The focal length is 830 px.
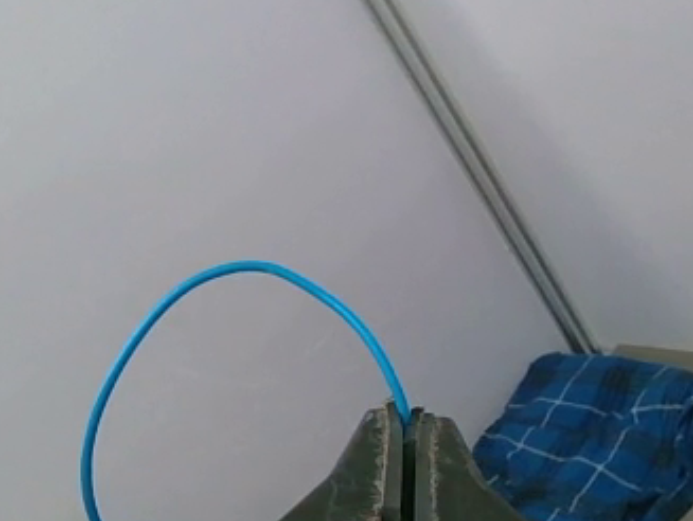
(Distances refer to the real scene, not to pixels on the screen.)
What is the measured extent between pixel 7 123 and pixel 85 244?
0.130 m

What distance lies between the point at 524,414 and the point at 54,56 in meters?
0.670

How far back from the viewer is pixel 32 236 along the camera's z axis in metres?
0.824

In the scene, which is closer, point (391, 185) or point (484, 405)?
point (391, 185)

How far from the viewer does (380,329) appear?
3.339 feet

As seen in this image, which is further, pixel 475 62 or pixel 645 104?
pixel 475 62

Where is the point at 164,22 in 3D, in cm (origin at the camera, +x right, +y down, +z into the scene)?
(-18.2, -24.0, 88.5)

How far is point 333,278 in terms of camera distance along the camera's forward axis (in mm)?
985

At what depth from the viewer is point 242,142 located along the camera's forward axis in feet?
3.044

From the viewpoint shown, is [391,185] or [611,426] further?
[391,185]

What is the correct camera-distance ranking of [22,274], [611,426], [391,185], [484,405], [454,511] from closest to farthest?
1. [454,511]
2. [22,274]
3. [611,426]
4. [391,185]
5. [484,405]

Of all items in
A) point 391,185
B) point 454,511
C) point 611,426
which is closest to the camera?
point 454,511

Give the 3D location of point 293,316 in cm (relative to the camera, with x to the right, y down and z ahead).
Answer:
(-5.9, 6.5, 96.0)

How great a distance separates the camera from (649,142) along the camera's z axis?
85.6cm

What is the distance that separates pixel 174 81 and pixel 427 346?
1.426 feet

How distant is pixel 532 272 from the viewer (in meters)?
1.126

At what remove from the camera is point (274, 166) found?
0.947 metres

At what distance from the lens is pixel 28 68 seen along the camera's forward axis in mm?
821

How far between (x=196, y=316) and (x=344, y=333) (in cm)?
18.3

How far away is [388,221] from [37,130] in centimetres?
40.2

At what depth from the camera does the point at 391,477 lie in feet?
0.337

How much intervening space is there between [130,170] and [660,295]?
637 mm

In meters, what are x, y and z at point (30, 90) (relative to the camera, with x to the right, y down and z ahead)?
(-0.293, -0.158, 0.822)
